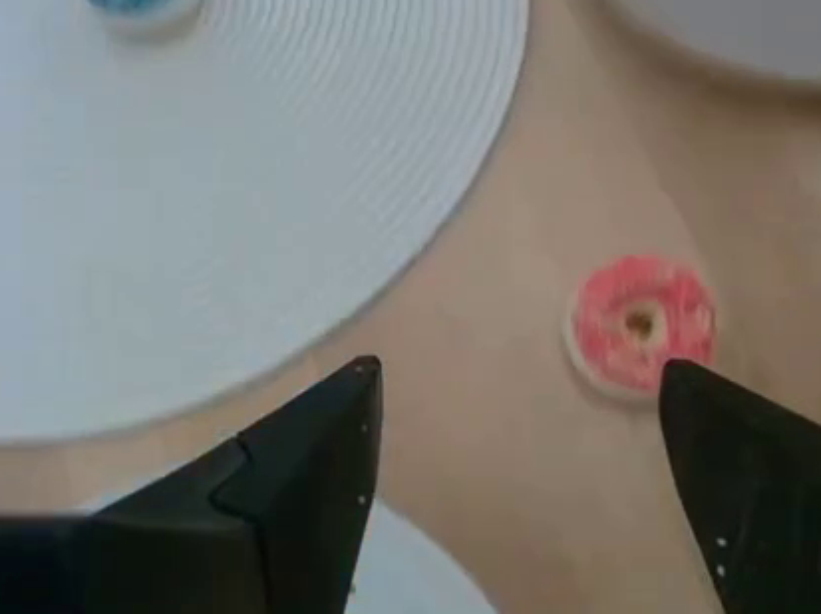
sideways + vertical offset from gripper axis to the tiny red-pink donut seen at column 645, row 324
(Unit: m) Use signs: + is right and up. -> (0.05, -0.03)
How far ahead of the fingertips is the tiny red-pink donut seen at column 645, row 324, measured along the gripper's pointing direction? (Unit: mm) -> 95
